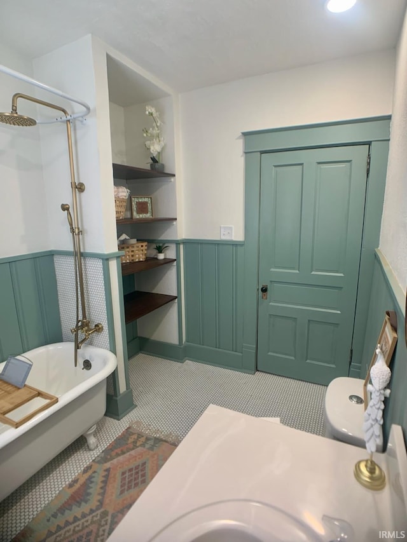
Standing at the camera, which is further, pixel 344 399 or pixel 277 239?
pixel 277 239

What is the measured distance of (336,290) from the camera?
7.54ft

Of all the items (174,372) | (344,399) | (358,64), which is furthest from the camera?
(174,372)

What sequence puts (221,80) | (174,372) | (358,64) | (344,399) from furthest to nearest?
(174,372) > (221,80) > (358,64) > (344,399)

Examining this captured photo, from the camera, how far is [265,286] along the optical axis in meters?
2.53

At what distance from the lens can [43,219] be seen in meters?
2.10

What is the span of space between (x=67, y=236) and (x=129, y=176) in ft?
2.90

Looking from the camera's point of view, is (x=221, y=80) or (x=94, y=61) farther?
(x=221, y=80)

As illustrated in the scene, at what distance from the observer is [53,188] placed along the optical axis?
204cm

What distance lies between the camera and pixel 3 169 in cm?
183

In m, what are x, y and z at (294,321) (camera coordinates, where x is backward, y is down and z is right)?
(-2.49, 0.43, 0.77)

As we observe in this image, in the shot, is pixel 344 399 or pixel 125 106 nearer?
pixel 344 399

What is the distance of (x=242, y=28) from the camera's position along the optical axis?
5.44 feet

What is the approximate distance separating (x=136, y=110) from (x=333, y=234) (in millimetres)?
2030

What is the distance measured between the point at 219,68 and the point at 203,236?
4.22ft

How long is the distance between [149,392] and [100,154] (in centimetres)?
185

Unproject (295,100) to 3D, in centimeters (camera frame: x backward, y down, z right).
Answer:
(-216, -126, 68)

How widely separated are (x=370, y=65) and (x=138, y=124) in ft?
6.04

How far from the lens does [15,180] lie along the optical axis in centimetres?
190

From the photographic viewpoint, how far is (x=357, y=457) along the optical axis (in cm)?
85

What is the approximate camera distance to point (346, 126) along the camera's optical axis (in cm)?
205

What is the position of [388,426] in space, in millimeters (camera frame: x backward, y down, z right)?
(-1015, 540, 645)

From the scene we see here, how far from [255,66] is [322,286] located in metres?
1.72
